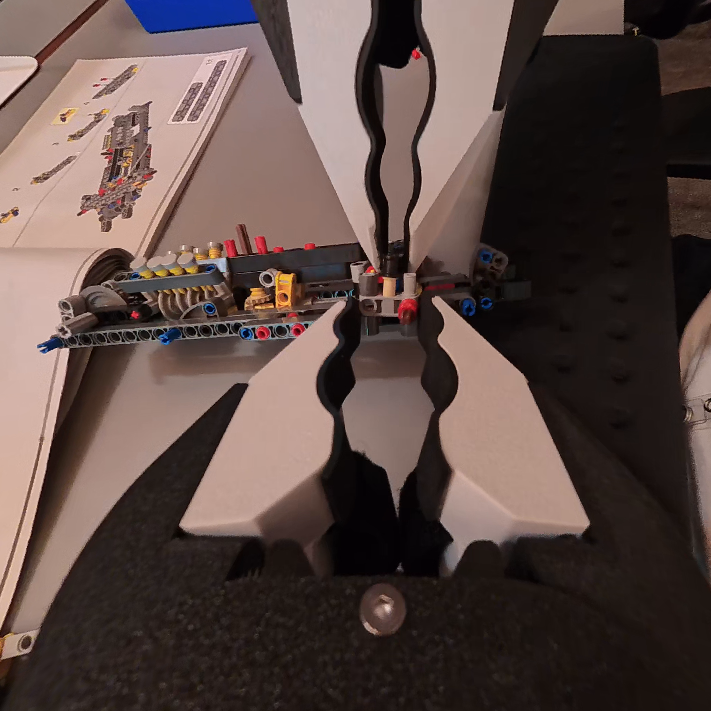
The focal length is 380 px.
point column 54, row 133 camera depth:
36 cm.
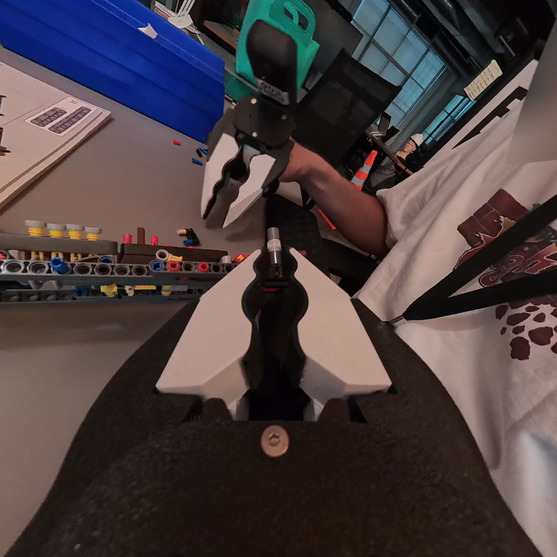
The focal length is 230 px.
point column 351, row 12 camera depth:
483 cm.
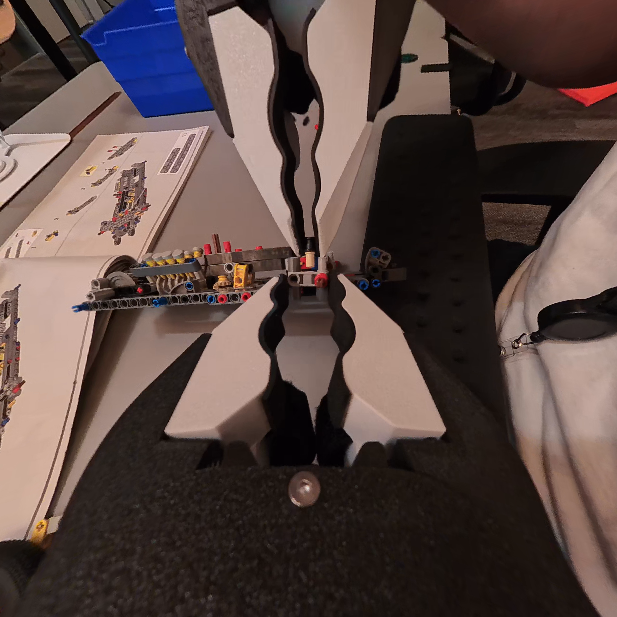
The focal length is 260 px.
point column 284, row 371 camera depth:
20 cm.
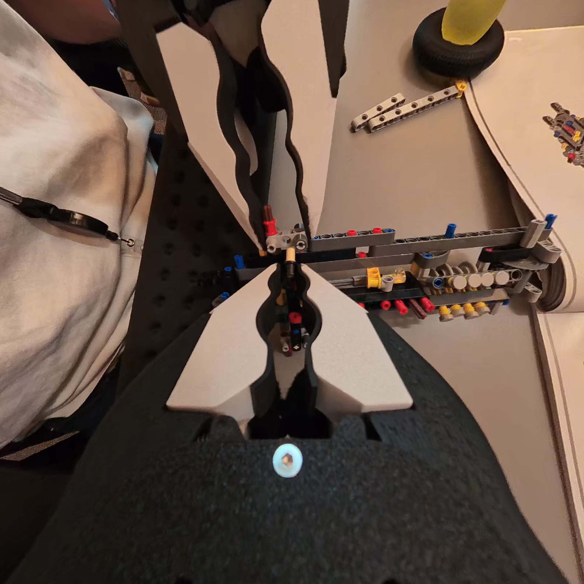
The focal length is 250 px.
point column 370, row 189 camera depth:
22 cm.
